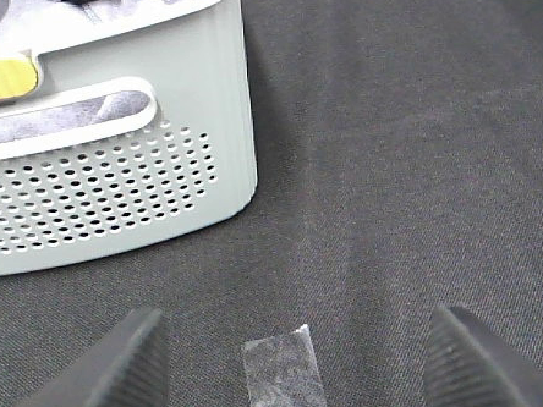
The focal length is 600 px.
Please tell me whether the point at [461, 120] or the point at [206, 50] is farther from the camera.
the point at [461, 120]

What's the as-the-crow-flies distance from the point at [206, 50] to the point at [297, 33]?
0.293 m

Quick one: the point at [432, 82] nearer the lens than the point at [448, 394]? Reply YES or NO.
NO

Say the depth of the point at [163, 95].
0.336 m

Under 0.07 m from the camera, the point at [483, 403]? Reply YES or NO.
NO

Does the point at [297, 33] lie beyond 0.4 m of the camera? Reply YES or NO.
YES

